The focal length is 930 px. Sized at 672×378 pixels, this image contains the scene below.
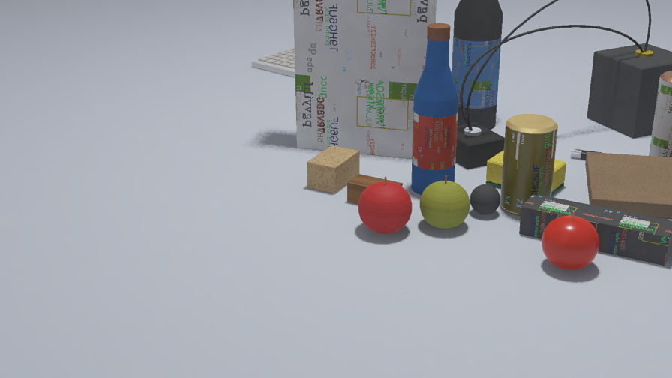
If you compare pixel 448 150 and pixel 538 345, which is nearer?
pixel 538 345

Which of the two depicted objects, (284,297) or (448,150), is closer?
(284,297)

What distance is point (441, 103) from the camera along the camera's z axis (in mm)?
1216

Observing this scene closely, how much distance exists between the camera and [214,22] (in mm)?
2191

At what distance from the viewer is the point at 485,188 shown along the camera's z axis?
1.200 meters

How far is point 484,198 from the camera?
119.5 centimetres

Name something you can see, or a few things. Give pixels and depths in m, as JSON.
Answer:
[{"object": "ball", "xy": [484, 199], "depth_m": 1.195}, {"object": "box", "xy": [332, 169], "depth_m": 1.268}, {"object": "can", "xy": [527, 160], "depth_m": 1.176}]

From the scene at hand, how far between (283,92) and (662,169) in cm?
69.7

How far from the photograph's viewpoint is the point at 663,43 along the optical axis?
1.987m

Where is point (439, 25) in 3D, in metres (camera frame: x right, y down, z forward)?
(0.134, -0.212, 1.204)

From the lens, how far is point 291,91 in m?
1.701

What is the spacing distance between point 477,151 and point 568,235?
32.6 cm

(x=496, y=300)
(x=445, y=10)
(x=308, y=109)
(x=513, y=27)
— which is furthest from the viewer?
(x=445, y=10)

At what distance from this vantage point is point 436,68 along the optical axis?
121.2 centimetres

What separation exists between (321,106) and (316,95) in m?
0.018

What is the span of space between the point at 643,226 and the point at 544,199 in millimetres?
128

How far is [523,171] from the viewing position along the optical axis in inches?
46.61

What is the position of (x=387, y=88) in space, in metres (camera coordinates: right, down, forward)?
(0.076, -0.148, 1.362)
